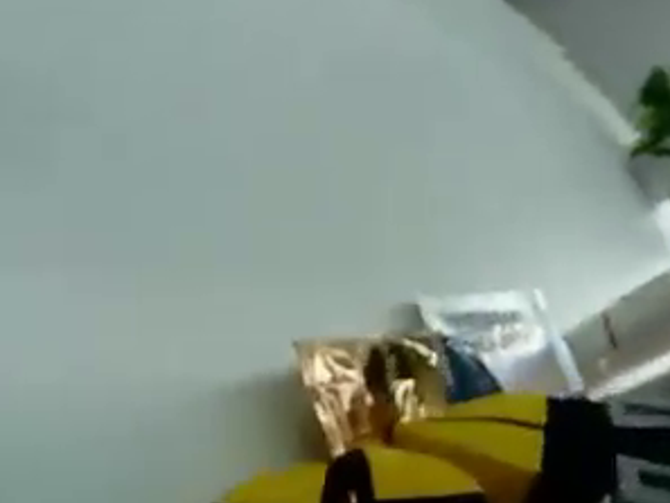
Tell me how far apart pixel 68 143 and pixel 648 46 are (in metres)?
2.90

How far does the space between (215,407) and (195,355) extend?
0.050ft

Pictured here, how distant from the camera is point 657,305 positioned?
0.21m

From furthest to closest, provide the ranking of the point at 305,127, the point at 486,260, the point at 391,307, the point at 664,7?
the point at 664,7, the point at 486,260, the point at 305,127, the point at 391,307

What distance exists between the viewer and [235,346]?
13.4cm

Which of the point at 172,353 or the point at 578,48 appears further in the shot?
the point at 578,48

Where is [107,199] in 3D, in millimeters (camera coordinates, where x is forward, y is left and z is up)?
(130, 68, 15)

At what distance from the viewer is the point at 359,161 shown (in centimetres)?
22.2

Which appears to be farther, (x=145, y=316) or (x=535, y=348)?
(x=535, y=348)

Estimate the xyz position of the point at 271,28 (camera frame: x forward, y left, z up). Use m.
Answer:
(0.237, 0.034, 0.120)

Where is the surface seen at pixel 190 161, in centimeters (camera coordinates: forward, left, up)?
(15.8, 5.0, 3.1)

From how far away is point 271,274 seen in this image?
0.16 meters

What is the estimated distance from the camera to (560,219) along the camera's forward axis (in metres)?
0.37

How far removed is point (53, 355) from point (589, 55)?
9.838 ft

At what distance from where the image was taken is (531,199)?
0.34 meters

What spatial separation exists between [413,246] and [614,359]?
13.9cm

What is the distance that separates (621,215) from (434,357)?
546 mm

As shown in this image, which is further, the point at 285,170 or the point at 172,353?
the point at 285,170

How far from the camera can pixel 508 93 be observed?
0.48 meters

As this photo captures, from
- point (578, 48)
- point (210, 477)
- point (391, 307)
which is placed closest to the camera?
point (210, 477)

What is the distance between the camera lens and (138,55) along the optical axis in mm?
167

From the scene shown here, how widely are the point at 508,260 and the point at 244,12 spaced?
20.3 centimetres

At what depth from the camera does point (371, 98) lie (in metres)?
0.26
